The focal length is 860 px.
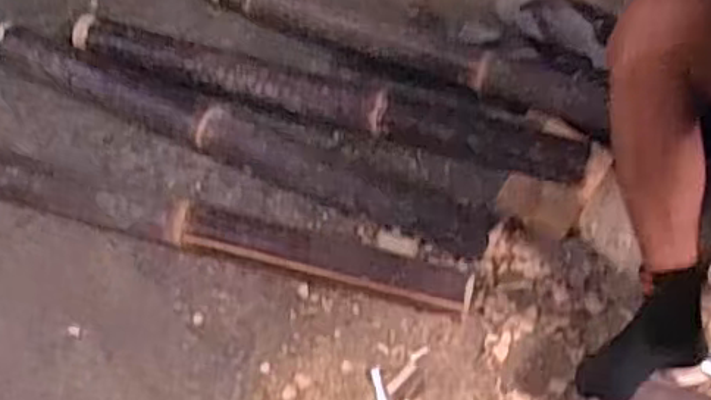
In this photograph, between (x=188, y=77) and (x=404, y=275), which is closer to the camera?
(x=404, y=275)

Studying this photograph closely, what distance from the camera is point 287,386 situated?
42.83 inches

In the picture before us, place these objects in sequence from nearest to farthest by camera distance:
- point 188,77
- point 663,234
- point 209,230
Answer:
point 663,234
point 209,230
point 188,77

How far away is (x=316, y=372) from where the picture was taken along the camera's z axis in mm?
1099

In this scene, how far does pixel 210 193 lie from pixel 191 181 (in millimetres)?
32

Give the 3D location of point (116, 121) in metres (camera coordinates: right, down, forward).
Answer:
(-0.351, -0.116, 1.268)

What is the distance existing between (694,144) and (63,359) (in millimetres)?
815

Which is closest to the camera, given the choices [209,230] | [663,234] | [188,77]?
[663,234]

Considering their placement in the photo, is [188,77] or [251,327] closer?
[251,327]

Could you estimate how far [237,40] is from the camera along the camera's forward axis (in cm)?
139.8

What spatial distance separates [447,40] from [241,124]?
36.6 centimetres

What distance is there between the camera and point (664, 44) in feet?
3.191

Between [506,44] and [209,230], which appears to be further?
[506,44]

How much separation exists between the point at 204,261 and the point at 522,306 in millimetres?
432

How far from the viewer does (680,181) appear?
101.6 cm

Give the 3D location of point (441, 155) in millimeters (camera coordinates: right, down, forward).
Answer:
(124, -64, 1241)

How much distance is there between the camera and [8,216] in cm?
117.3

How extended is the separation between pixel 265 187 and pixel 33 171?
0.318 m

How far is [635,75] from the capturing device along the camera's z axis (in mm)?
985

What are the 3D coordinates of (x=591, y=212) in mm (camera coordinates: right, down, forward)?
(335, 18, 1226)

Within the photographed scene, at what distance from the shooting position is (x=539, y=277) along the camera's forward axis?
46.94 inches

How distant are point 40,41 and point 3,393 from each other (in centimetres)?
52.2

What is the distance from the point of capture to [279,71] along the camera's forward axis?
1.232m
